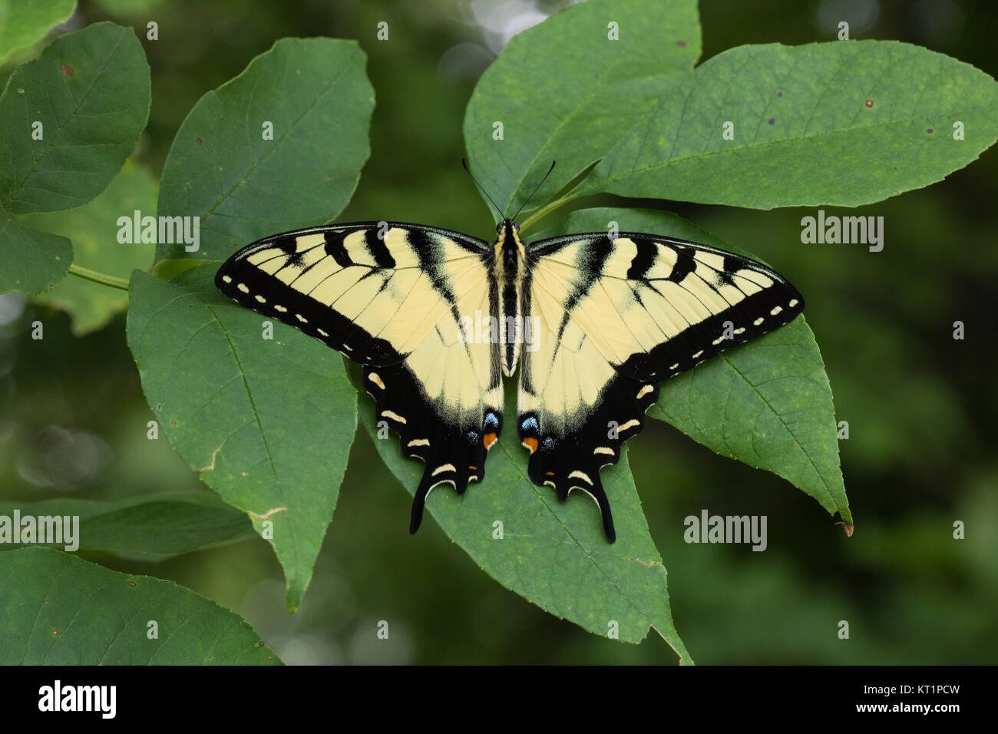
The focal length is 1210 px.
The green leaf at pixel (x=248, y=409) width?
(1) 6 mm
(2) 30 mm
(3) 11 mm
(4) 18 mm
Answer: 2
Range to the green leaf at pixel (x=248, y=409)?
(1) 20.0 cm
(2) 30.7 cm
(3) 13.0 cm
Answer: 1
